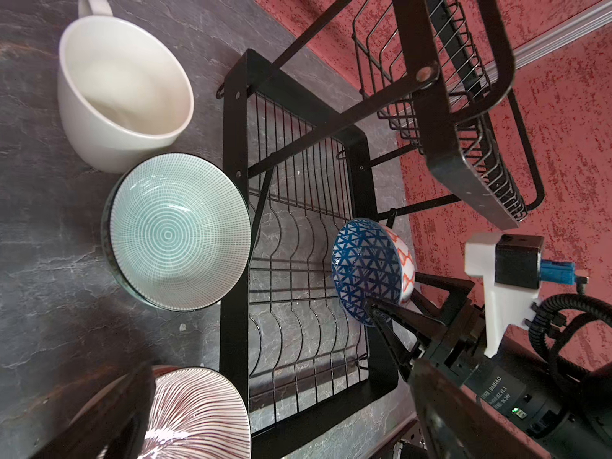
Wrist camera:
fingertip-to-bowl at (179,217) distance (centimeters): 18.0
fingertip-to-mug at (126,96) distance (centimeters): 25.3
